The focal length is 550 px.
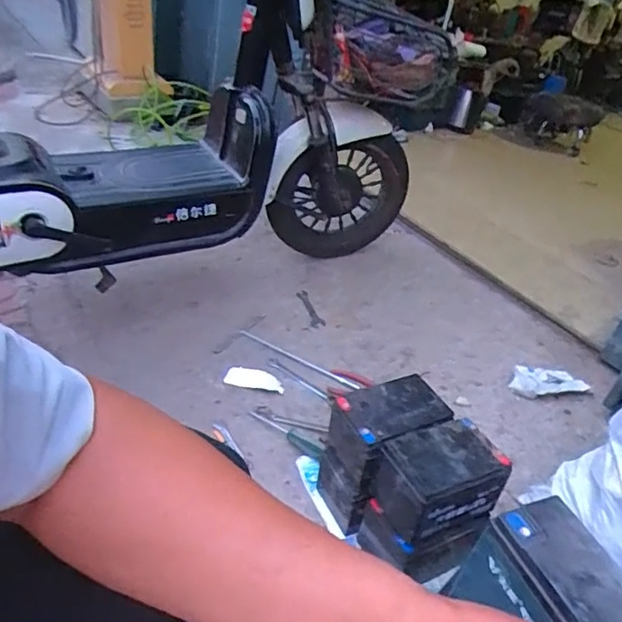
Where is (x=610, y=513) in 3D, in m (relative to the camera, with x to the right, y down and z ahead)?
(0.412, 0.279, 0.759)

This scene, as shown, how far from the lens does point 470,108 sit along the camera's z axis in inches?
101.59

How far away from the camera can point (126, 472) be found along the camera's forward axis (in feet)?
1.005

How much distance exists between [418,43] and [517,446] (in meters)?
0.867

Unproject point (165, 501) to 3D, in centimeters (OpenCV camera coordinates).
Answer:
(-7.9, 10.3, 30.0)

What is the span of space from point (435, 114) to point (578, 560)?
239.3 cm

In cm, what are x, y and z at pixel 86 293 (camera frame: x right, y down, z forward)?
(-51.1, -3.9, 125.6)

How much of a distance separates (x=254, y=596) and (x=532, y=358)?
1.069 metres

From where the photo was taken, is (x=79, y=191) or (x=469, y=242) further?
(x=469, y=242)

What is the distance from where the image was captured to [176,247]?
1.113 m

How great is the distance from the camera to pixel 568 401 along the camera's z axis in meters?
1.103

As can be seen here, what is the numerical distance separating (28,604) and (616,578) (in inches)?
17.63

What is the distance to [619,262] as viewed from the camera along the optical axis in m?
1.692

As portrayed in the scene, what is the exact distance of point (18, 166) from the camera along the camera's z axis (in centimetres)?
90.6

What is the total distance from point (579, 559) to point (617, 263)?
1.445 meters

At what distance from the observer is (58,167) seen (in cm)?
103.0

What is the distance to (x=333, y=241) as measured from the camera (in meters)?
1.521

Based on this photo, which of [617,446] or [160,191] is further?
[160,191]

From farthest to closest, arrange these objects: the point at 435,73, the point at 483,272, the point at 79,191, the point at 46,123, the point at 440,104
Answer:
the point at 440,104 > the point at 46,123 > the point at 483,272 > the point at 435,73 > the point at 79,191

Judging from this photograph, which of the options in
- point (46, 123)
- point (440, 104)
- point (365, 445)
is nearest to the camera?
point (365, 445)

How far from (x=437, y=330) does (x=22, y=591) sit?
1.036 metres

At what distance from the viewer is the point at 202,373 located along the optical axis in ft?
3.591

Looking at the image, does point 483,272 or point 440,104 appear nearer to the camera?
point 483,272
